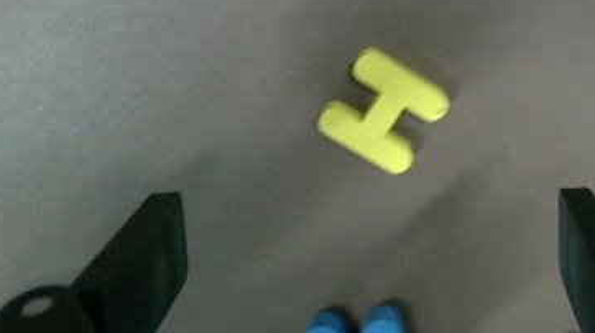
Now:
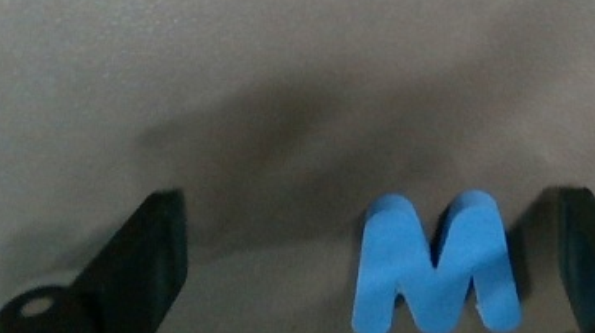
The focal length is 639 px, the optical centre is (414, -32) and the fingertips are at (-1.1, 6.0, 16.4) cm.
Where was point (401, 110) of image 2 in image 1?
[322, 254]
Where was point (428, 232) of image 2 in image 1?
out of view
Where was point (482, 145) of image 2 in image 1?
[383, 275]
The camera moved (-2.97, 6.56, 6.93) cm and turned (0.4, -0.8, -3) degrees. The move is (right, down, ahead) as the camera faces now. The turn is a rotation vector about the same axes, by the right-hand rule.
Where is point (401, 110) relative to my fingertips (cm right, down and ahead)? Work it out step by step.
In image 1: (322, 254)
Lens distortion: small
Without the rotation = (322, 254) rotated by (-0.4, 0.8, 3) degrees = (316, 254)
Disparity in y = 254 - 110 = 144 px
Pixels from centre = 254 - (-32) = 286 px
Depth = (focal length * move down - pixels from centre * move ahead) / disparity = (639 * 6.56 - 286 * 6.93) / 144 = (4191.84 - 1981.98) / 144 = 2209.86 / 144 = 15.3 cm
Right of the camera = (x - centre x) * depth / focal length = (401 - 414) * 15.3 / 639 = -0.3 cm
Down from the camera = (y - centre y) * depth / focal length = (110 - (-32)) * 15.3 / 639 = 3.4 cm
From the fingertips = (right, down, depth) - fingertips = (-0.3, 3.4, 15.3) - (-1.1, 6.0, 16.4) = (0.8, -2.6, -1.1) cm
Would closing now pinch that exact spot? no
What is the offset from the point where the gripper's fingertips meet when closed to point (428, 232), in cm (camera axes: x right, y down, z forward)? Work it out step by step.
In image 1: out of view, so can't triangulate
Depth: about 15.0 cm
Right of the camera = (x - centre x) * depth / focal length = (428 - 414) * 15.0 / 639 = 0.3 cm
Down from the camera = (y - centre y) * depth / focal length = (232 - (-32)) * 15.0 / 639 = 6.2 cm
From the fingertips = (right, down, depth) - fingertips = (0.3, 6.2, 15.0) - (-1.1, 6.0, 16.4) = (1.4, 0.2, -1.4) cm
Would closing now pinch that exact spot? yes
